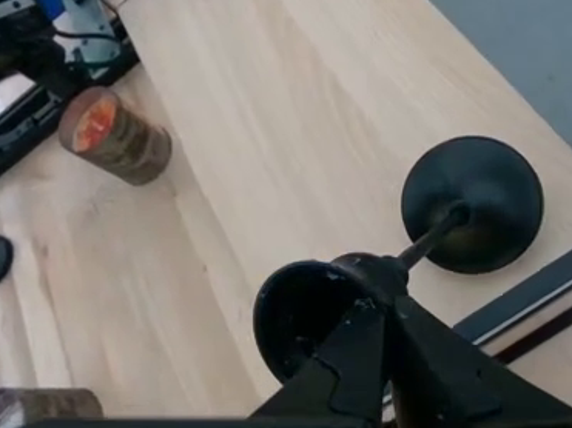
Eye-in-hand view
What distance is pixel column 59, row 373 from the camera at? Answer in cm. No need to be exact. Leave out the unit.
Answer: 56
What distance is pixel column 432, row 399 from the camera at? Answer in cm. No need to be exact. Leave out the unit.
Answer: 6
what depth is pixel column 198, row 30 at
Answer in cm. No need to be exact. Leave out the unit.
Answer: 40
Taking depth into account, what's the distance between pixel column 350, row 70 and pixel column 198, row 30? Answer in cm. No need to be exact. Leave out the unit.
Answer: 14
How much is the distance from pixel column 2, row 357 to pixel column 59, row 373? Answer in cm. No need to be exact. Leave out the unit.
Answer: 10
